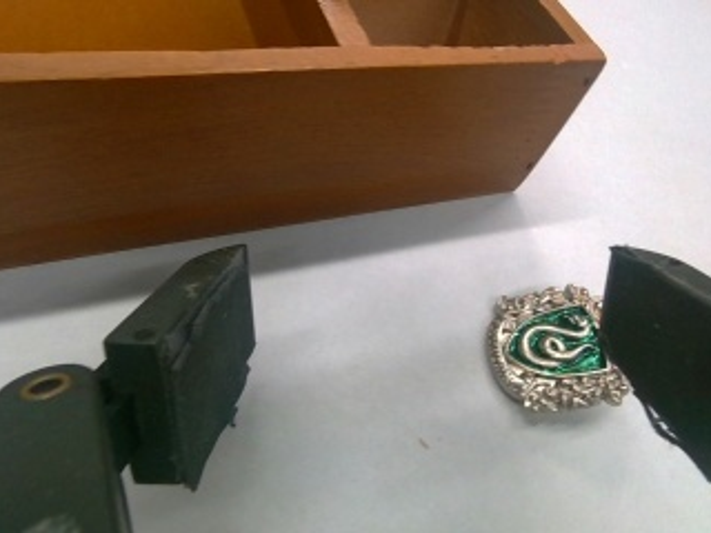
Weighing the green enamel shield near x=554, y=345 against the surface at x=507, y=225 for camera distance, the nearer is the green enamel shield near x=554, y=345.
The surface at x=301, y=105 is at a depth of 10.0 centimetres.
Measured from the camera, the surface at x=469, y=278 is 13.6 centimetres away.
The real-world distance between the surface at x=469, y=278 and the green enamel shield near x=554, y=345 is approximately 2.9 centimetres.
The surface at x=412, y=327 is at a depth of 12.5 centimetres.
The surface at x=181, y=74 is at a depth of 8.5 centimetres.
